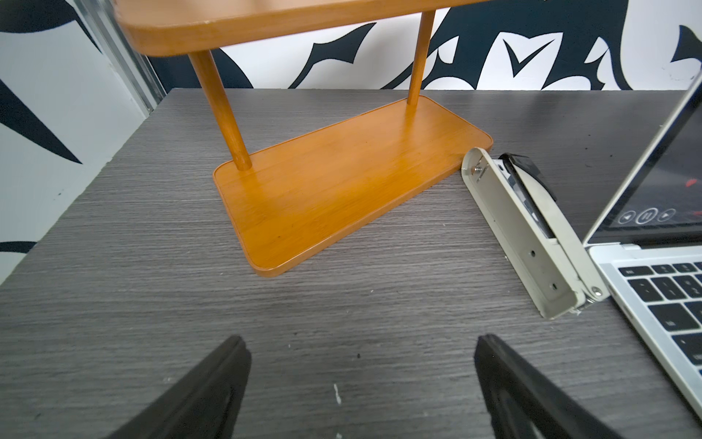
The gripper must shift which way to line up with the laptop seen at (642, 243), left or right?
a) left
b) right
b
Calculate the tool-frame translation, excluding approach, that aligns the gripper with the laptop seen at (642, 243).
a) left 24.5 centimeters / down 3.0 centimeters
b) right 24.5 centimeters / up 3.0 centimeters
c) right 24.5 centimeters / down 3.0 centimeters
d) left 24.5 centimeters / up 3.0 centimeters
c
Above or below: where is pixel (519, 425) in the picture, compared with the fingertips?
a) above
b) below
b
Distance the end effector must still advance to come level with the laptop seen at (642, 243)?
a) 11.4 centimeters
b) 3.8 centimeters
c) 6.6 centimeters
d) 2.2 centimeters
a
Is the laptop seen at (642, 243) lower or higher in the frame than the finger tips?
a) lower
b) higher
b
